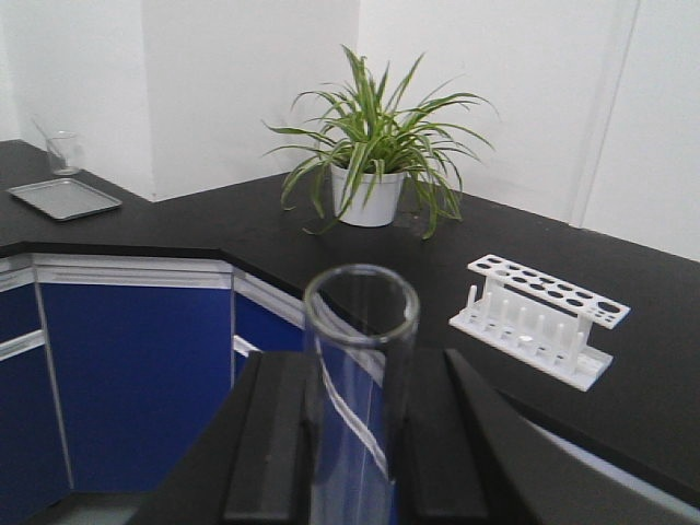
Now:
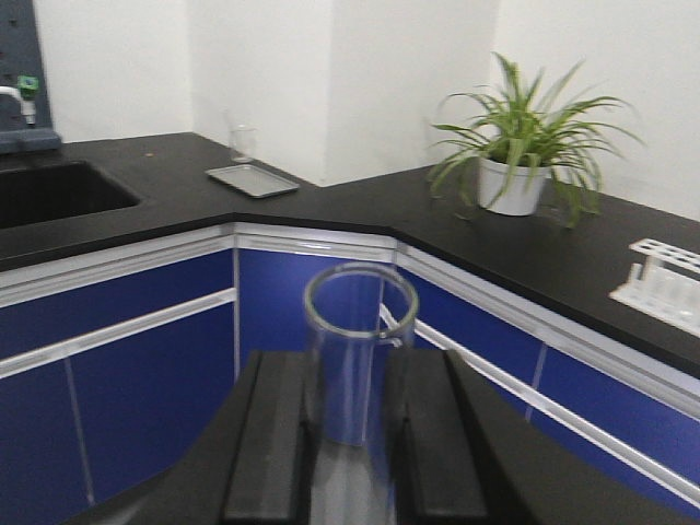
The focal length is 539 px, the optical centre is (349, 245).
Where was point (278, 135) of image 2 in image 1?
[103, 142]
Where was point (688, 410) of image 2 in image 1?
hidden
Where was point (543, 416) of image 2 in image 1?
hidden
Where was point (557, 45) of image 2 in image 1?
[417, 37]
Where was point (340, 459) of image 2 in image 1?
moved
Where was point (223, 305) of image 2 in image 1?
[30, 351]
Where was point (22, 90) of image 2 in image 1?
out of view
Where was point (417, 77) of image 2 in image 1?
[264, 73]
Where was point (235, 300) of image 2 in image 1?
[45, 344]
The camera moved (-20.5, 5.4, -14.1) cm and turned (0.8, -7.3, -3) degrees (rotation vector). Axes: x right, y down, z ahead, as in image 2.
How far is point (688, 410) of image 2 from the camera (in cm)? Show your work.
Same point in image 1: hidden, so can't triangulate
Estimated depth ≈ 84.2 cm
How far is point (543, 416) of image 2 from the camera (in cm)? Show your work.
Same point in image 1: hidden, so can't triangulate
Estimated depth ≈ 104.1 cm
